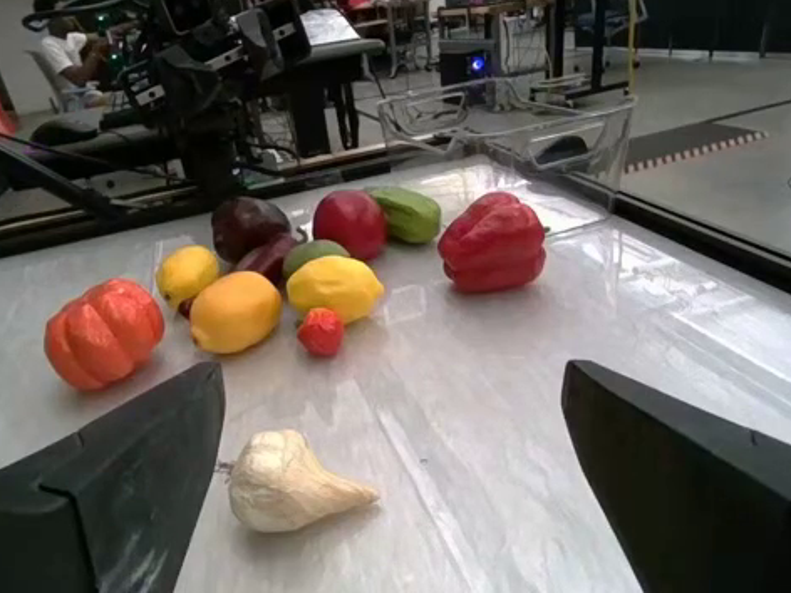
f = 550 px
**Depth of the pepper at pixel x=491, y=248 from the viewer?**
About 15.7 in.

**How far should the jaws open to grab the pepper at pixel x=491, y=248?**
About 3.1 in.

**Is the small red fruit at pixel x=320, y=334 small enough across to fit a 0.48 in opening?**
No.

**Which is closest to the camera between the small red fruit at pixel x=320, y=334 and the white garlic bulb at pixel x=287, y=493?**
The white garlic bulb.

